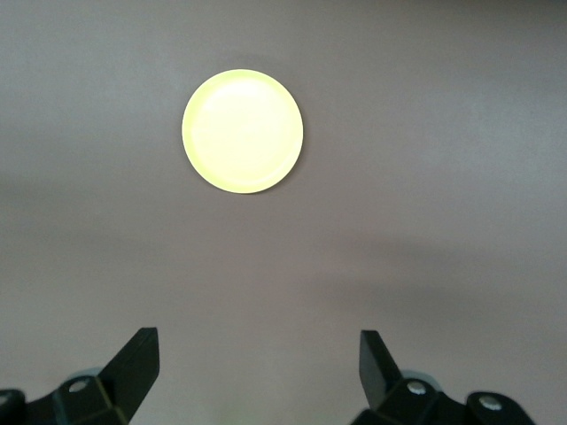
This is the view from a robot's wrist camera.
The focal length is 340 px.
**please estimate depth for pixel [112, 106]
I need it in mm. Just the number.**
538

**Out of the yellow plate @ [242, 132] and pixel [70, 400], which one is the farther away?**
yellow plate @ [242, 132]

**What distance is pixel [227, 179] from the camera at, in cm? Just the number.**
54.9

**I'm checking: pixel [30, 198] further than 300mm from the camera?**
yep

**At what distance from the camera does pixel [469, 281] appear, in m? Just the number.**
0.572

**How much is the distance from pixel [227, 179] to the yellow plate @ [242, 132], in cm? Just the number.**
7.8

